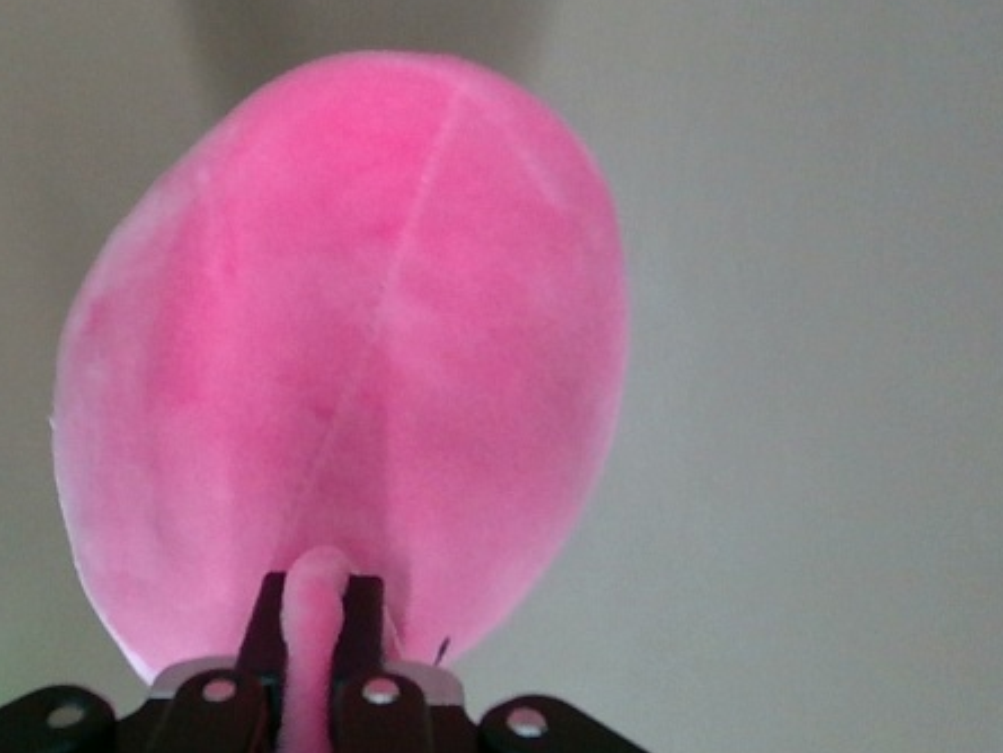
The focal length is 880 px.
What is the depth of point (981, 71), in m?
0.334
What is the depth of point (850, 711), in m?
0.522
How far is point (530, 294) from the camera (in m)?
0.185
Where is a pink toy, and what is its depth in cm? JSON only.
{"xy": [341, 346], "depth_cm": 17.2}
